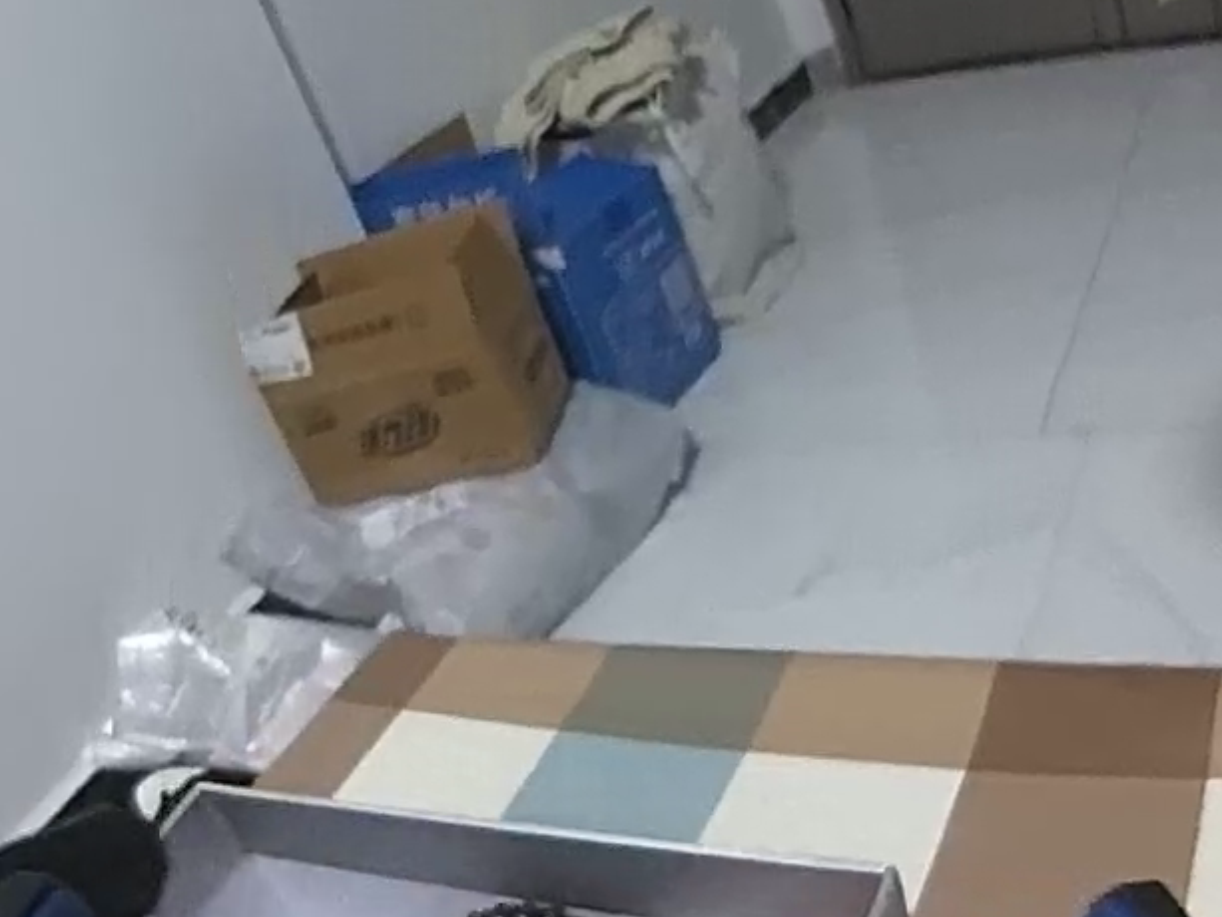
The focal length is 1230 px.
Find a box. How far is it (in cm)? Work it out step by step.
Position in the image: (409, 363)
Opposite edges: (272, 412), (543, 319)
Span in pixels = sqrt((543 - 272)^2 + (412 - 319)^2) = 287 px
Actual span ≈ 28.9 cm
Distance from the camera = focal length * actual span / span in pixels = 1230 * 28.9 / 287 = 123.9 cm
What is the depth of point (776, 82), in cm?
236.5
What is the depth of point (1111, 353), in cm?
124.1
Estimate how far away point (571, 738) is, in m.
0.365
